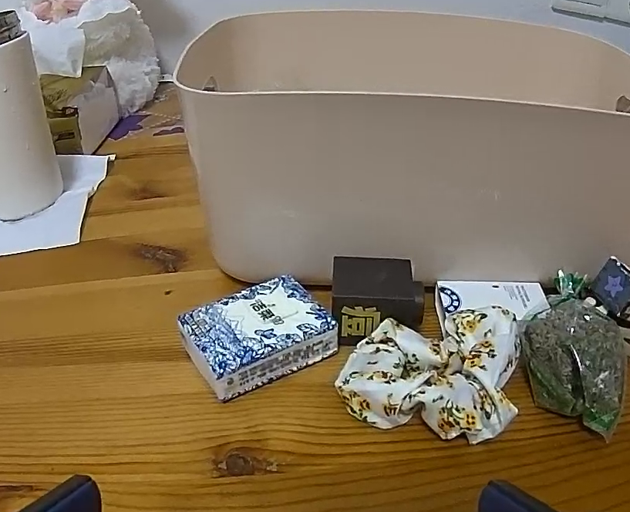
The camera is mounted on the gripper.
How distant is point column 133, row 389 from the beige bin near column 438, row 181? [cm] 18
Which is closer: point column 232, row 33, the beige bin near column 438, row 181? beige bin near column 438, row 181
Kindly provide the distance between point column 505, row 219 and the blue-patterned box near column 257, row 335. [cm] 14
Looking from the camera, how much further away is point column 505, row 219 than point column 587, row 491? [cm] 7
